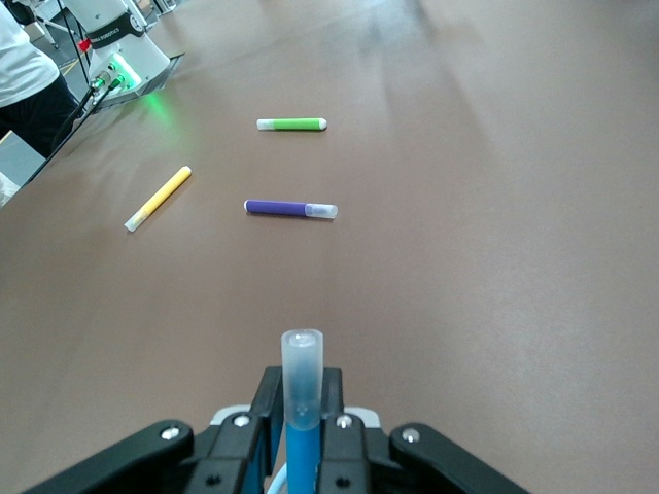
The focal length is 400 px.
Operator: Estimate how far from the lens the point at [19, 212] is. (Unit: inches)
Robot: 30.5 inches.
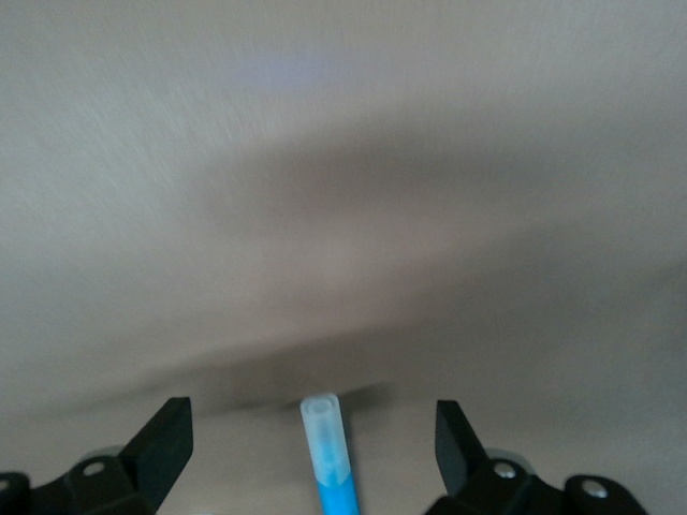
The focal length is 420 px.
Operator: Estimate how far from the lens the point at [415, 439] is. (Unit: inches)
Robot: 7.2 inches.
